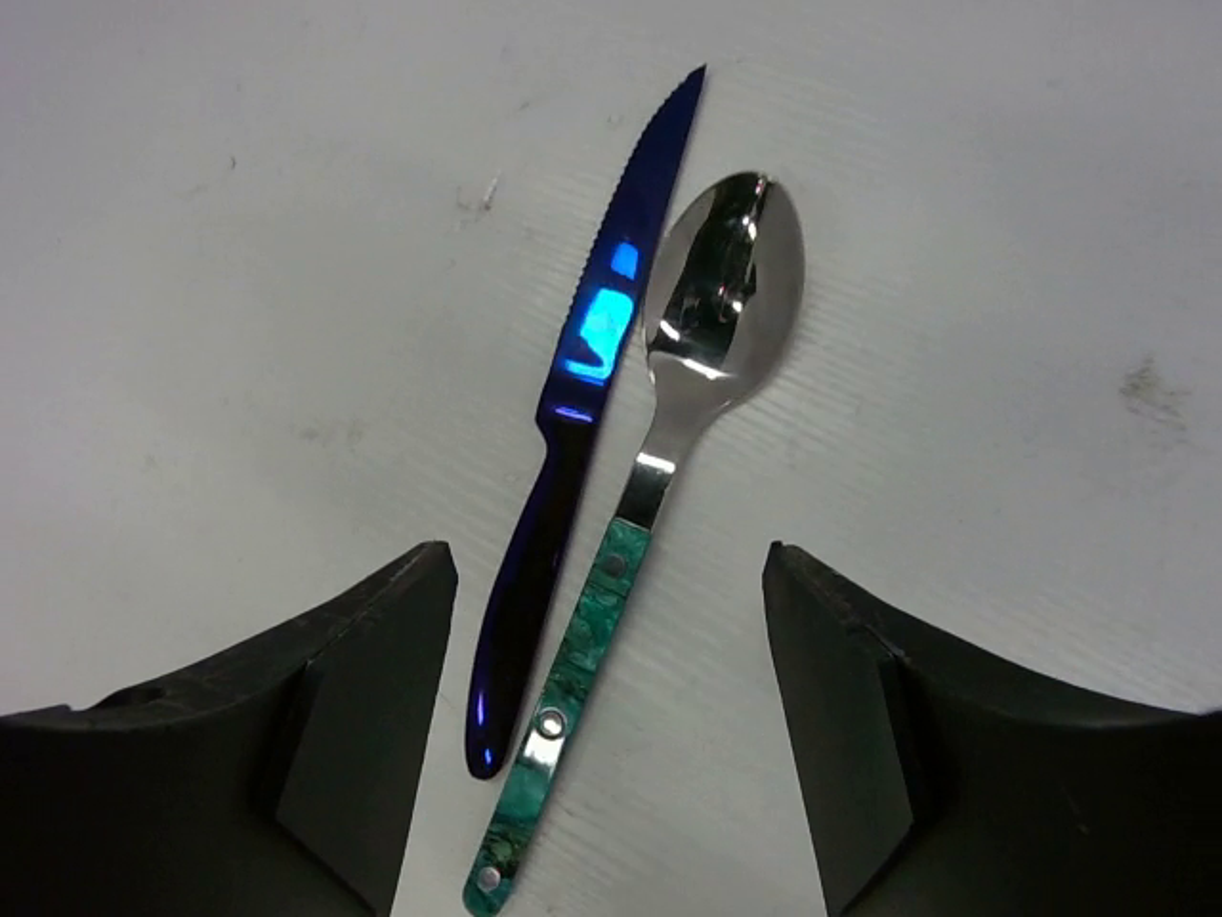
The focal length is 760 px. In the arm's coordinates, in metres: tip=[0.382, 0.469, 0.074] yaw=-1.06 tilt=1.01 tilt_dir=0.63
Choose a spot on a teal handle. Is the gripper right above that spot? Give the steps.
Teal handle: at (621, 553)
Where the gripper would land: (647, 562)
Error right in the picture: about -0.007 m
Error up in the picture: about 0.003 m
Picture right, in the arm's axes = (cos(yaw), sin(yaw)) = (cos(-1.06), sin(-1.06)) = (0.489, -0.872)
Picture up, in the arm's axes = (-sin(yaw), cos(yaw)) = (0.872, 0.489)
Move = error right * picture right + error up * picture up = -0.007 * (0.489, -0.872) + 0.003 * (0.872, 0.489) = (-0.001, 0.008) m
Target = tip + move = (0.382, 0.469) + (-0.001, 0.008) = (0.381, 0.477) m
Distance to move = sqrt((-0.001)^2 + 0.008^2) = 0.008 m
Lined up (within 0.02 m)? 0.008 < 0.02, so yes
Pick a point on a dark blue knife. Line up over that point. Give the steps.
Dark blue knife: at (613, 281)
Where the gripper would land: (647, 562)
Error right in the picture: about -0.008 m
Error up in the picture: about 0.080 m
Picture right, in the arm's axes = (cos(yaw), sin(yaw)) = (cos(-1.06), sin(-1.06)) = (0.489, -0.872)
Picture up, in the arm's axes = (-sin(yaw), cos(yaw)) = (0.872, 0.489)
Move = error right * picture right + error up * picture up = -0.008 * (0.489, -0.872) + 0.080 * (0.872, 0.489) = (0.066, 0.046) m
Target = tip + move = (0.382, 0.469) + (0.066, 0.046) = (0.448, 0.515) m
Distance to move = sqrt(0.066^2 + 0.046^2) = 0.080 m
Already lined up (within 0.02 m)? 0.080 >= 0.02, so no
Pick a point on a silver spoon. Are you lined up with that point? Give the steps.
Silver spoon: at (722, 300)
Where the gripper would land: (647, 562)
Error right in the picture: about 0.024 m
Error up in the picture: about 0.065 m
Picture right, in the arm's axes = (cos(yaw), sin(yaw)) = (cos(-1.06), sin(-1.06)) = (0.489, -0.872)
Picture up, in the arm's axes = (-sin(yaw), cos(yaw)) = (0.872, 0.489)
Move = error right * picture right + error up * picture up = 0.024 * (0.489, -0.872) + 0.065 * (0.872, 0.489) = (0.068, 0.011) m
Target = tip + move = (0.382, 0.469) + (0.068, 0.011) = (0.450, 0.480) m
Distance to move = sqrt(0.068^2 + 0.011^2) = 0.069 m
Lined up (within 0.02 m)? 0.069 >= 0.02, so no
